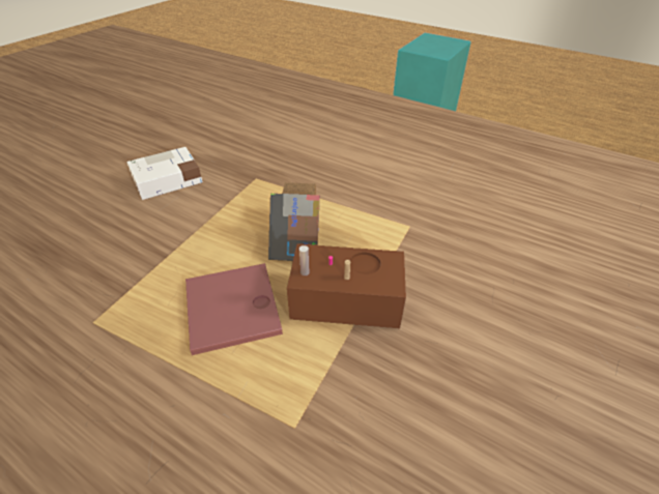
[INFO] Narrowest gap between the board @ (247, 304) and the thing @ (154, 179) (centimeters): 21.1
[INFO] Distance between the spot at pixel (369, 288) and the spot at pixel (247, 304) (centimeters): 14.6
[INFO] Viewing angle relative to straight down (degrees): 47
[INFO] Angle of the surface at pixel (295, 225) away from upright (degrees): 36
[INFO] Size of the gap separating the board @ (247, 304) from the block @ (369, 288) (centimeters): 1.2
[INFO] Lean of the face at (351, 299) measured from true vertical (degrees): 0
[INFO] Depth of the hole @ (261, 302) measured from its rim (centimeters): 0.4
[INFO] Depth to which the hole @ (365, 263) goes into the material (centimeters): 0.4
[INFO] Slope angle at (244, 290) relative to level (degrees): 0
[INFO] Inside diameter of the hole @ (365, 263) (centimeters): 3.6
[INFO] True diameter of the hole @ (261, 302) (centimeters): 2.1
